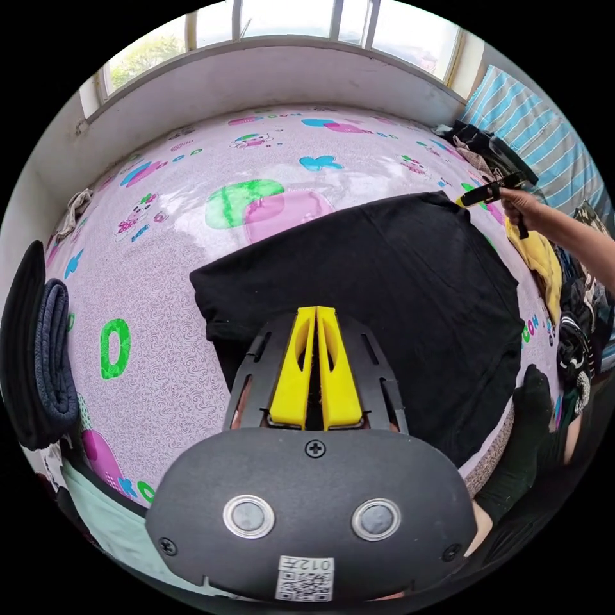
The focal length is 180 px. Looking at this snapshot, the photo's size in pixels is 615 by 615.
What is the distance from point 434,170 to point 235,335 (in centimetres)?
62.0

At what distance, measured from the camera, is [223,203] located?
0.231m

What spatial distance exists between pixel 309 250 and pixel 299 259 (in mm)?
16

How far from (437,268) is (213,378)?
0.294 metres

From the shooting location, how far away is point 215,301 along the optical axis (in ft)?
0.524

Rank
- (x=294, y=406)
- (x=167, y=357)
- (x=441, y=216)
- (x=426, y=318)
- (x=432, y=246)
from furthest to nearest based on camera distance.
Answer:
(x=441, y=216), (x=432, y=246), (x=426, y=318), (x=167, y=357), (x=294, y=406)

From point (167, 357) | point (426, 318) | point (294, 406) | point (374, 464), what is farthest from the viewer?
point (426, 318)

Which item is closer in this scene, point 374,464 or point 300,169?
point 374,464

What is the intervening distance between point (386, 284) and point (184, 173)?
471 millimetres

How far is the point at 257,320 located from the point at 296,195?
0.203 metres

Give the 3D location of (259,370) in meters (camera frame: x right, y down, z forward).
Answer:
(-0.022, 0.027, 0.078)

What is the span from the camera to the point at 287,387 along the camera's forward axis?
7.1 cm

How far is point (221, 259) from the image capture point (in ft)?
0.571

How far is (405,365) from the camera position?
6.22 inches

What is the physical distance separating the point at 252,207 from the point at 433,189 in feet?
1.266

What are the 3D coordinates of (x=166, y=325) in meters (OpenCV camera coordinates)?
(-0.158, 0.016, 0.163)

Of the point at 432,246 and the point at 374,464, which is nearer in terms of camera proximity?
the point at 374,464

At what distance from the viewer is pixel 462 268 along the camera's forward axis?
0.676ft

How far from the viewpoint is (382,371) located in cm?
7.6

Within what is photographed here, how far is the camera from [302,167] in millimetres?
275

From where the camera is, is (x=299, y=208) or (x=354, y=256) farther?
(x=299, y=208)

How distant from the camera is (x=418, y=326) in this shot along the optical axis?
0.565 feet

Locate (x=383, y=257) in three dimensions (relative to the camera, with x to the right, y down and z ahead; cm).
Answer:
(8.9, -6.4, 19.9)
